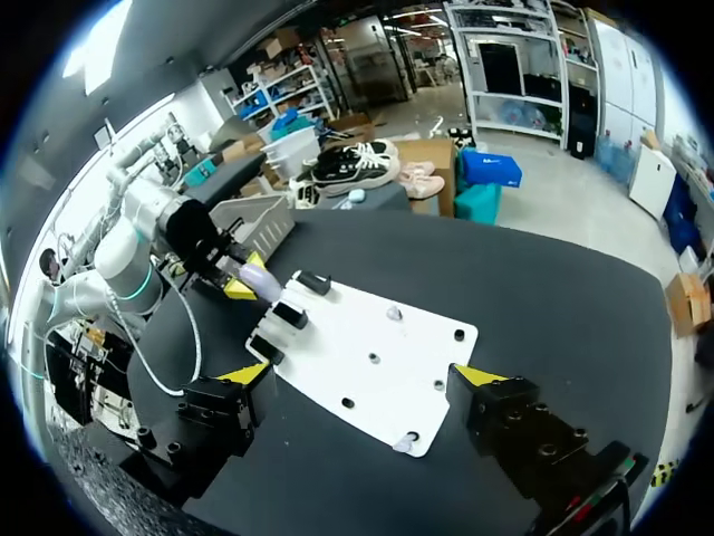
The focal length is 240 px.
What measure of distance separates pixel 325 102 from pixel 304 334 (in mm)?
3574

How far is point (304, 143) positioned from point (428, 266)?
1.721 meters

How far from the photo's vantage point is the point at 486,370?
22.0cm

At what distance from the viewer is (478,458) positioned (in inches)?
6.48

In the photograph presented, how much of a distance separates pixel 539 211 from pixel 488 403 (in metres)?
1.784

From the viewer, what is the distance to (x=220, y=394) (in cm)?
6.1

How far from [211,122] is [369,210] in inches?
197.48

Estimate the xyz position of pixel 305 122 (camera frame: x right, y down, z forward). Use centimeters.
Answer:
(-65.8, -183.2, 222.8)

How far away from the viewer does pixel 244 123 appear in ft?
10.323

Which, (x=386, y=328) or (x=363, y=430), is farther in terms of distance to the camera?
(x=386, y=328)

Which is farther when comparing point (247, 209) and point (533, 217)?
point (533, 217)

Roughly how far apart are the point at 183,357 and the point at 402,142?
1.433 m

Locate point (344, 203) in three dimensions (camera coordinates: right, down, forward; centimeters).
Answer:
(-5.8, -24.8, 73.5)

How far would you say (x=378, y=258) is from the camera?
369mm

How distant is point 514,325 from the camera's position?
0.778ft

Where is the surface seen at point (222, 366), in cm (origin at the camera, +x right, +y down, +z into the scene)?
(-23.4, 14.6, 32.7)

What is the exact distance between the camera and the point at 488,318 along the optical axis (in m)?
0.255

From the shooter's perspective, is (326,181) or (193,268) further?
(326,181)

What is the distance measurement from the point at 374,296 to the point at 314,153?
1.766 metres

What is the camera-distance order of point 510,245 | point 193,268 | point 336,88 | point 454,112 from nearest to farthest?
point 193,268 < point 510,245 < point 336,88 < point 454,112

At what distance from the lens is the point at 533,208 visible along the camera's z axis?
129.6cm

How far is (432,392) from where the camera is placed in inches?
8.65

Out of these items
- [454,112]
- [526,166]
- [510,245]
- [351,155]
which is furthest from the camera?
[454,112]
